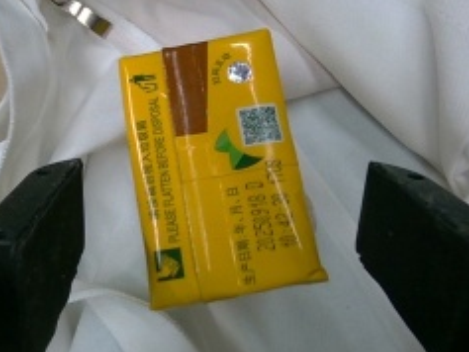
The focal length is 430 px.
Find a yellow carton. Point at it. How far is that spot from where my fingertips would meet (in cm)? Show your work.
Where the fingertips would meet: pixel (213, 187), depth ≈ 11.2 cm
Yellow carton: pixel (230, 248), depth ≈ 9.6 cm
Forward = object depth - fingertip depth = 9.6 - 11.2 = -1.6 cm
Right of the fingertips ≈ 0.3 cm
Down from the fingertips ≈ 1.3 cm
Total distance = √(forward² + right² + down²) = √((-1.6)² + 0.3² + 1.3²) = 2.1 cm
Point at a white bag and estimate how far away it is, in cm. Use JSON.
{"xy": [438, 58], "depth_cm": 17.7}
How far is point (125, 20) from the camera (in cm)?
20.9
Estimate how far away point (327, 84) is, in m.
0.218
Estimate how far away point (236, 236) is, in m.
0.097
